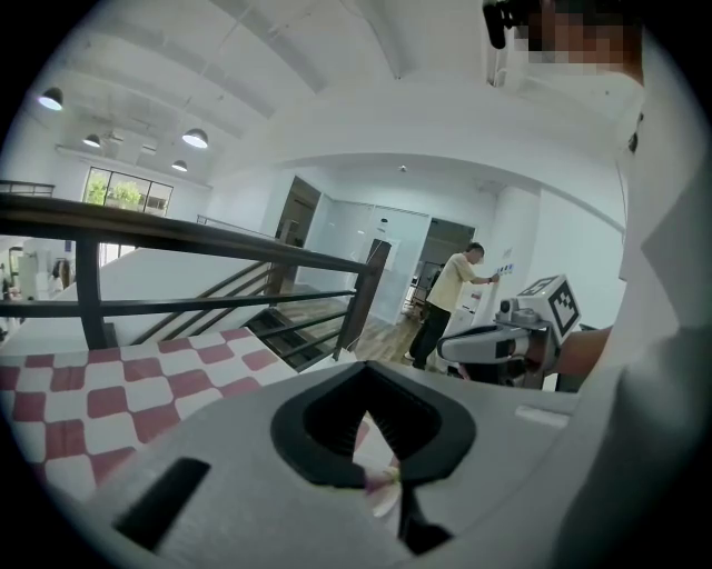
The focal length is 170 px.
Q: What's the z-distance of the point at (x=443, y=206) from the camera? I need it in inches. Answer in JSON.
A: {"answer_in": 118.1}
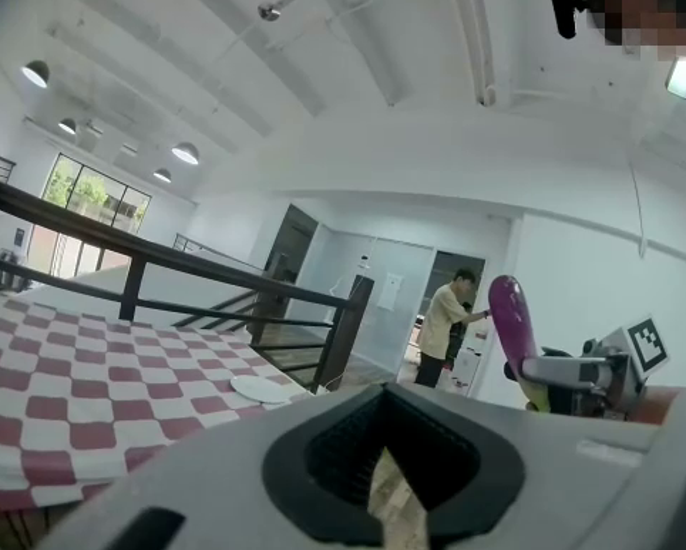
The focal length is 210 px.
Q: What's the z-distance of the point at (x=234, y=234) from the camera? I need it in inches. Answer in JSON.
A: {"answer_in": 161.7}
